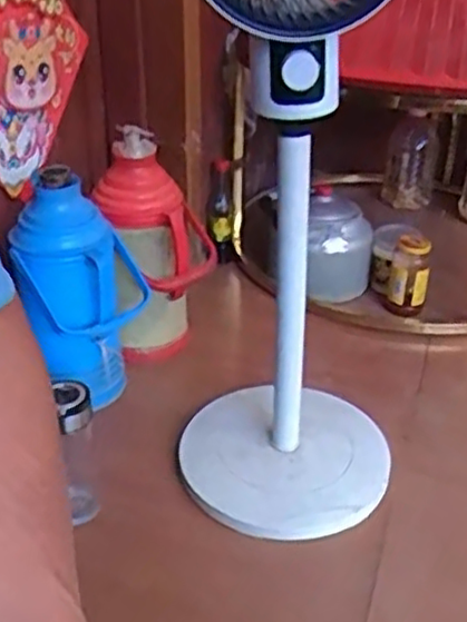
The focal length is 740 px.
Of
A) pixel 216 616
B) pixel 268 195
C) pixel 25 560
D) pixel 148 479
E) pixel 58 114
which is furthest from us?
pixel 268 195

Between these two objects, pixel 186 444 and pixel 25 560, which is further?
pixel 186 444

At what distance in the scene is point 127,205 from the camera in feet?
3.843

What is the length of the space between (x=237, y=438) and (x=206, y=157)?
609 millimetres

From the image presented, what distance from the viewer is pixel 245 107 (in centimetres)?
151.2

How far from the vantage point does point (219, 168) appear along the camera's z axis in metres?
1.483

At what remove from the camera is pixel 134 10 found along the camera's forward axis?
1.254 m

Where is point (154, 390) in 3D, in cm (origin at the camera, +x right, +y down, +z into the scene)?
(-13.1, 13.1, 124.7)

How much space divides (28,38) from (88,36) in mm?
195

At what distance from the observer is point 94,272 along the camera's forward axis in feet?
3.490

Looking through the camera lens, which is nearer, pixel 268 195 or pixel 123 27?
pixel 123 27

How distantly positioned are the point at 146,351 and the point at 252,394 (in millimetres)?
225

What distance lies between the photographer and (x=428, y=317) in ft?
4.634

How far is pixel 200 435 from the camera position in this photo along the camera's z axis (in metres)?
1.110

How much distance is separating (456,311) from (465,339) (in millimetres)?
211

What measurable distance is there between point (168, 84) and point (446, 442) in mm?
784

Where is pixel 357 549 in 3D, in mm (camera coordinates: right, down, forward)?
(160, 307, 962)

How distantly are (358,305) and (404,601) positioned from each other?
0.632m

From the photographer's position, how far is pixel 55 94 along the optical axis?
1.203m

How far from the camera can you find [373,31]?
1173mm

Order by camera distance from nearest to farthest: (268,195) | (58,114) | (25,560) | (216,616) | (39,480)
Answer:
(25,560) → (39,480) → (216,616) → (58,114) → (268,195)

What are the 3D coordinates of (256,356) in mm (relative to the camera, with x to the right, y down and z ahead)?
(43, 82, 1337)

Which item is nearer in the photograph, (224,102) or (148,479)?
(148,479)
